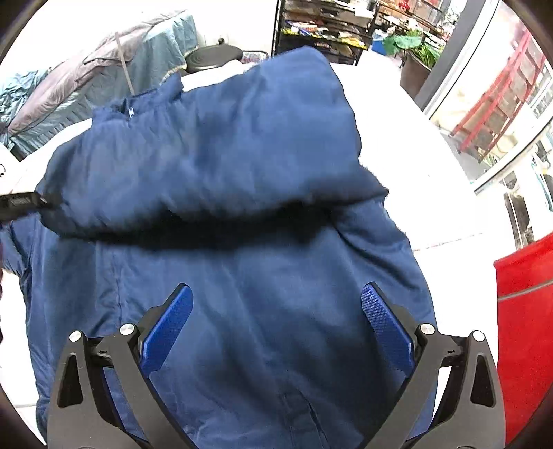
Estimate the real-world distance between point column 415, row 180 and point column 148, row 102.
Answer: 41.1 cm
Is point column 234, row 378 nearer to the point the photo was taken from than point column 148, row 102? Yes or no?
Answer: yes
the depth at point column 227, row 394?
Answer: 13.3 cm
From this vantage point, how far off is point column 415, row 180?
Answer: 20.2 cm
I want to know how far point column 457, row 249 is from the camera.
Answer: 17.6 cm
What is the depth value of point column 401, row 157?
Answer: 21.0 cm
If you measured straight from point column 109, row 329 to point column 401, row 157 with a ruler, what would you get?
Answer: 37.9 cm
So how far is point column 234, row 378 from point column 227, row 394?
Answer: 1.9 cm
